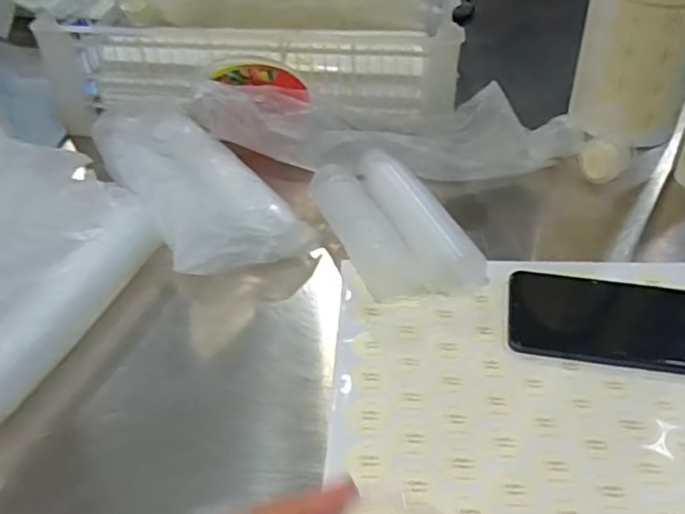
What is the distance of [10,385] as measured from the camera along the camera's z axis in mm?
399

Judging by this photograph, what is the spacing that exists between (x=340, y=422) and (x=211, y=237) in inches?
6.67

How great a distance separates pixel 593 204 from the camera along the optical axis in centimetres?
57.6

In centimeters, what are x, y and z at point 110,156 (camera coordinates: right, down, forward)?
(-20.7, -9.0, 57.6)

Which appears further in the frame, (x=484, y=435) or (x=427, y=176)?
(x=427, y=176)

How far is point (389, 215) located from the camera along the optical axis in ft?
1.684

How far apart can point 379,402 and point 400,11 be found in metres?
0.498

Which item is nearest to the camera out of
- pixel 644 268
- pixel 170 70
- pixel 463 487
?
pixel 463 487

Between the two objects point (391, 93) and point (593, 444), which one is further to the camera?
point (391, 93)

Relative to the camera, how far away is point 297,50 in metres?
0.587

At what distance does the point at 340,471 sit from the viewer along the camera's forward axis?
1.190 feet

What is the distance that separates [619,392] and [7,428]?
1.274 ft

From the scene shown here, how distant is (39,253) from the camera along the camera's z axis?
0.466 metres

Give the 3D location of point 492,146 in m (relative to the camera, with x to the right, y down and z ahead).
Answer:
(0.149, -0.110, 0.619)

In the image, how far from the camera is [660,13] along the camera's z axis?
537mm

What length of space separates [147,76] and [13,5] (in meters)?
0.401

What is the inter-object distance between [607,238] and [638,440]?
0.705ft

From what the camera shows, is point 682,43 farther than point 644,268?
Yes

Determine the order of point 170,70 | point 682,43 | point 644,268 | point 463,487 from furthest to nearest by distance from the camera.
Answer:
point 170,70 > point 682,43 > point 644,268 > point 463,487

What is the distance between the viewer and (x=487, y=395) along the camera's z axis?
0.403m

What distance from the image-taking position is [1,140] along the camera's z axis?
54.4 centimetres

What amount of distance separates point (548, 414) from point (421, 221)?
179mm

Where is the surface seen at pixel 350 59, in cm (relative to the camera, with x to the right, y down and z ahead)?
(0.8, -18.7, 59.4)
